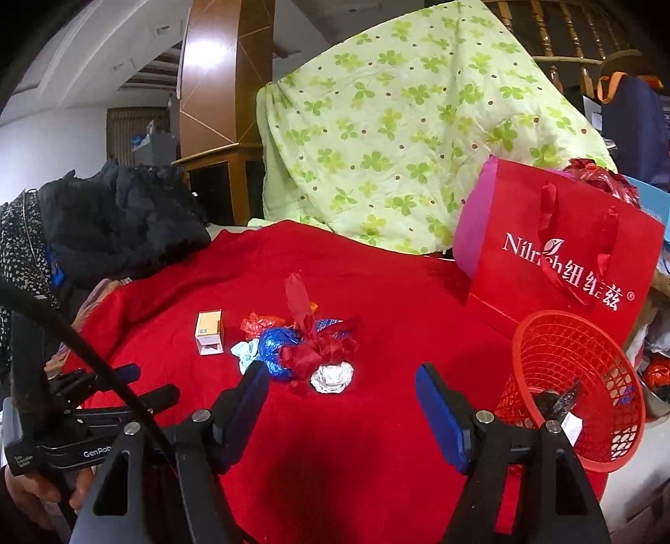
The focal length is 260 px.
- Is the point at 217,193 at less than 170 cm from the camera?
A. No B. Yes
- B
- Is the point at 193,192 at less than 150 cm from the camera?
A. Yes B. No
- A
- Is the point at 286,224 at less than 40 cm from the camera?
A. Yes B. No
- B
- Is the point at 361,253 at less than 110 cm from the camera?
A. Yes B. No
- A
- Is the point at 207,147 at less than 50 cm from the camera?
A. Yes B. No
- B
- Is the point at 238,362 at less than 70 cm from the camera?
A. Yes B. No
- A
